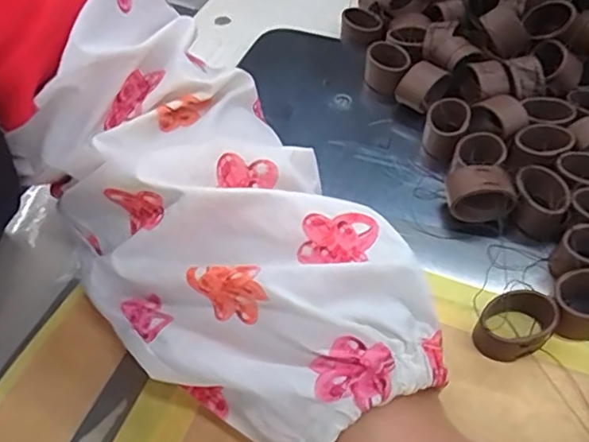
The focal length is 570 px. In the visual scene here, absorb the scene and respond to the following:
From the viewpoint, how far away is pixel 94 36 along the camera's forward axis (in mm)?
213

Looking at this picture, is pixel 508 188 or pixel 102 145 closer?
pixel 102 145

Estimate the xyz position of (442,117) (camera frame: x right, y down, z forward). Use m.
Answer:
(0.083, -0.058, 0.322)

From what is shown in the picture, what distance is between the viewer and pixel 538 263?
10.68 inches

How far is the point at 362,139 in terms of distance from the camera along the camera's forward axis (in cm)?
33.0

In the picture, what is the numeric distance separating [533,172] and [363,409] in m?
0.18

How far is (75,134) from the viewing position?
0.738 feet

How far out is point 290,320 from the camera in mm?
183

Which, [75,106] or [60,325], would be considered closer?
[75,106]

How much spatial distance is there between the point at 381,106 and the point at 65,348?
22.8 centimetres

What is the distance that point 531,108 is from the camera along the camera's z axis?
0.32m

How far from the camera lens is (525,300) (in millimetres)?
240

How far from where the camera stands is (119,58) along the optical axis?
0.716ft

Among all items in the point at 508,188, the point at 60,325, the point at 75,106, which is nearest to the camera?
the point at 75,106

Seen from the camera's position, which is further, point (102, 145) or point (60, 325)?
point (60, 325)

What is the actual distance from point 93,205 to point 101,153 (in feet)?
0.09

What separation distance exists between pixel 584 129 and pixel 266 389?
235 millimetres

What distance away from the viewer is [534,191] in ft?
0.92

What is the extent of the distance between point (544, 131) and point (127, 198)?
0.729 feet

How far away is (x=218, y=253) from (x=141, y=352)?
1.78 inches

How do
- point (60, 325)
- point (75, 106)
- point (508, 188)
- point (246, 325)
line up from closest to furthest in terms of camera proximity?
point (246, 325) < point (75, 106) < point (60, 325) < point (508, 188)

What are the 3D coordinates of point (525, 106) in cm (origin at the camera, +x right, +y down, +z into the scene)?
(13.1, -6.5, 32.5)

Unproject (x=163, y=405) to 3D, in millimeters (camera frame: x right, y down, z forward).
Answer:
(-52, 73, 226)
